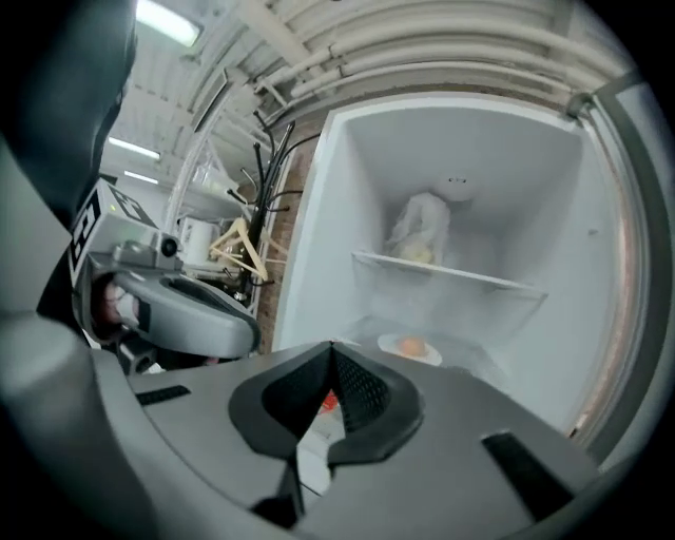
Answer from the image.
Operator: So how far away from us is the plate near (410,347) in this picture? Round it.
Robot: Roughly 32 centimeters
Operator: In this picture, how far from the camera is the spot at pixel (240,147)? Round it.
Robot: Roughly 101 centimeters
Operator: How far are the spot at pixel (224,326) and the plate near (410,347) from each other? Round it.
Robot: Roughly 36 centimeters
Operator: please estimate depth for the spot at pixel (341,352)
Round it.
Robot: Roughly 9 centimeters
Operator: Can you tell how far the spot at pixel (295,188) is from the camera? Round it.
Robot: Roughly 111 centimeters
Operator: Where along the depth axis is the spot at pixel (431,357), counting from the camera? Round it.
Robot: Roughly 30 centimeters
